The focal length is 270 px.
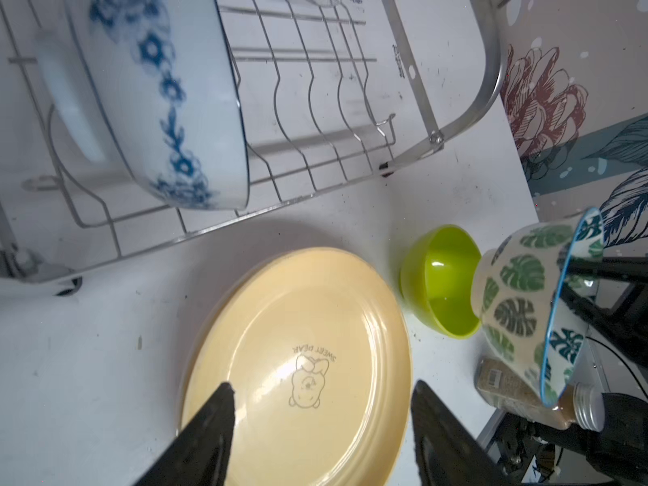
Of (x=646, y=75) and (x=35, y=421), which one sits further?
(x=646, y=75)

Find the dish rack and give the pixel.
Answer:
[419,88]

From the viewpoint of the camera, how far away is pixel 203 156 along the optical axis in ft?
0.34

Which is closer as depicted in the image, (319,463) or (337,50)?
(319,463)

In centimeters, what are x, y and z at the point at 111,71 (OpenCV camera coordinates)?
(-6.9, -5.2, 8.7)

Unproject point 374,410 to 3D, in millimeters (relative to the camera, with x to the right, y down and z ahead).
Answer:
(47, 147, 260)

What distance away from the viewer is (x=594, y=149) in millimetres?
513

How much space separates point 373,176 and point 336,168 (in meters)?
0.05

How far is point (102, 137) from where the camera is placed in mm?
105

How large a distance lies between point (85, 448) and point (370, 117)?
369 millimetres

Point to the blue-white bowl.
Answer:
(170, 105)

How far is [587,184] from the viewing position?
53.7 centimetres

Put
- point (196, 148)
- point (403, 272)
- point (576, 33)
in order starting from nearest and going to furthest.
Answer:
1. point (196, 148)
2. point (403, 272)
3. point (576, 33)

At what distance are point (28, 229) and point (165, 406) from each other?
137 mm

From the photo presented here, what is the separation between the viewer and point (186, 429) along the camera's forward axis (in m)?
0.07

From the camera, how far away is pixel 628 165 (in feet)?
1.59

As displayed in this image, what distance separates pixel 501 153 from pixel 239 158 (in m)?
0.56

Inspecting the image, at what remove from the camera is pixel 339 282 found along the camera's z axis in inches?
9.62

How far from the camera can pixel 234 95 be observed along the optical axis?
0.310 feet
